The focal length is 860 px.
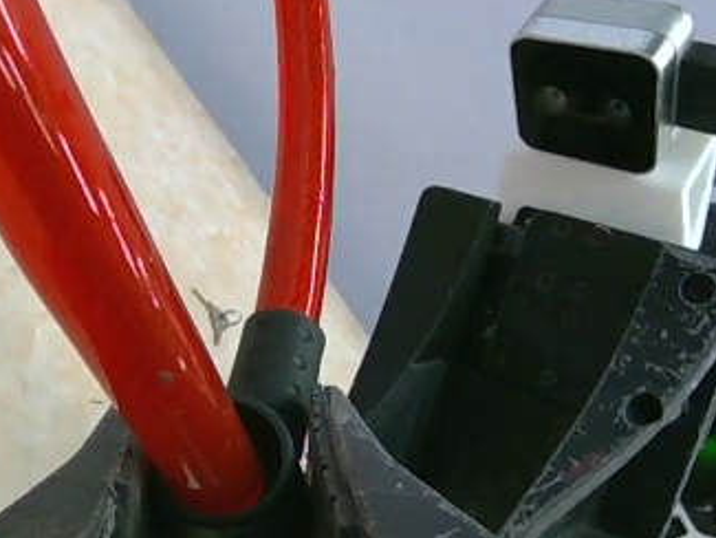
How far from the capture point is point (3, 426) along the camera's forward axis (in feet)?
1.096

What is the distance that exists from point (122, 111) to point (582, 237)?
1.492 feet

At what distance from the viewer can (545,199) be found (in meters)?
0.266

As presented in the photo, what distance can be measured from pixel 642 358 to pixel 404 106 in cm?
59.1

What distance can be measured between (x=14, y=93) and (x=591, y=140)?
20.5 cm

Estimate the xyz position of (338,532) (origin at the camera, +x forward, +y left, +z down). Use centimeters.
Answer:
(8.9, 0.2, 2.7)

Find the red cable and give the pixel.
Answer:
(25, 142)

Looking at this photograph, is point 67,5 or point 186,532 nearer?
point 186,532

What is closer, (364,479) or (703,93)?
(364,479)

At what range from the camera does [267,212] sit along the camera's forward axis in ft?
2.455

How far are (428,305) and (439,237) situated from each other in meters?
0.022

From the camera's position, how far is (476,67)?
0.766 meters

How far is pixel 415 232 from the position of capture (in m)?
0.253

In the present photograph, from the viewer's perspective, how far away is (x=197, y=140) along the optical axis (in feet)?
2.338

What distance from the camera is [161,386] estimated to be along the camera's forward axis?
0.097 m

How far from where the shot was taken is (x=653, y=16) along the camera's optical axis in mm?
235

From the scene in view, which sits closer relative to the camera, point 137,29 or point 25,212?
point 25,212

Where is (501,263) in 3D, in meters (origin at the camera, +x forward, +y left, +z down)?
(0.256, -0.040, -0.001)
